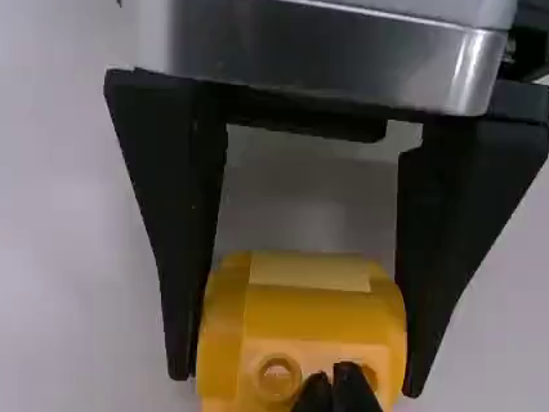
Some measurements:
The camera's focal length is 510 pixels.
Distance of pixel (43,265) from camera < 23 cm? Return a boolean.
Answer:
true
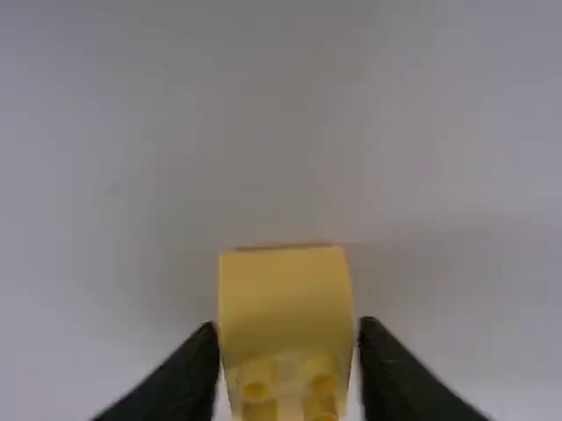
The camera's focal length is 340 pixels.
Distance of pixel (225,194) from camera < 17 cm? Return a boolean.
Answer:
true
